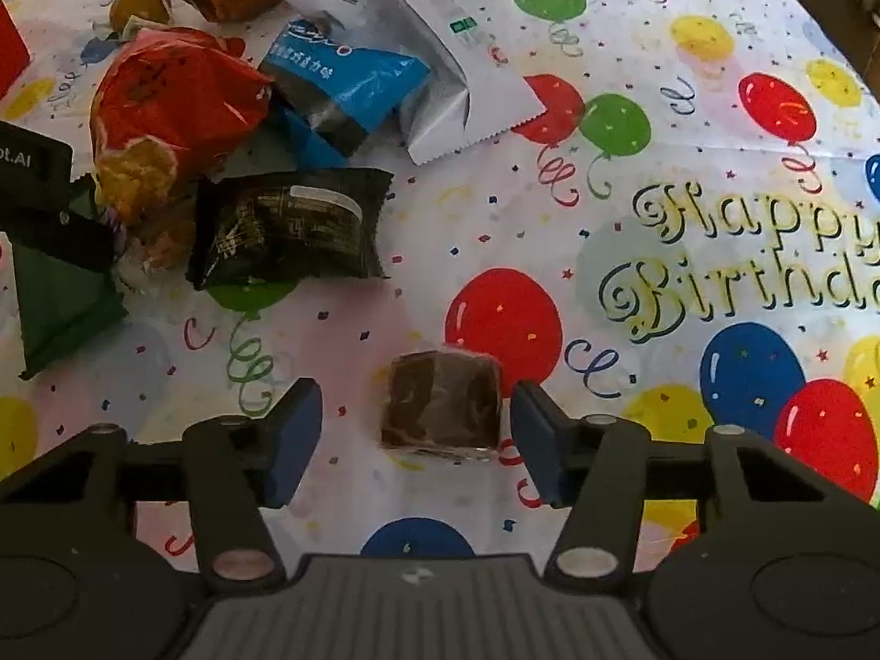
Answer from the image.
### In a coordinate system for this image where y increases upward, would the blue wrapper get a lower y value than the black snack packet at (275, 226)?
no

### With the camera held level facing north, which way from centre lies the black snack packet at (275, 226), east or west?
west

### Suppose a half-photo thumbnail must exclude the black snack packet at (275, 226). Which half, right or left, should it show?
right

